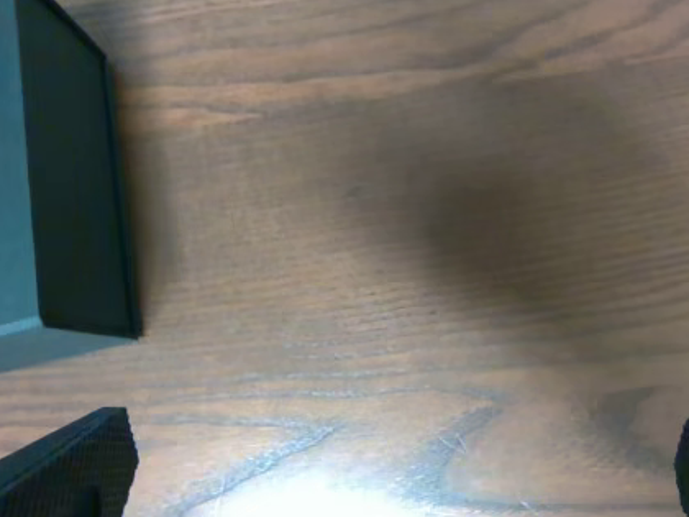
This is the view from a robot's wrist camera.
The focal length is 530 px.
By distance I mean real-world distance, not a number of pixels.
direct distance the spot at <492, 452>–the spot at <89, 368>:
21.9 cm
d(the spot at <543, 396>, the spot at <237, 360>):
16.1 cm
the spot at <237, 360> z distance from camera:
28.9 cm
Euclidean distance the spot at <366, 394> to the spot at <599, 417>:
11.8 cm
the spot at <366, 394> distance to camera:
27.5 cm
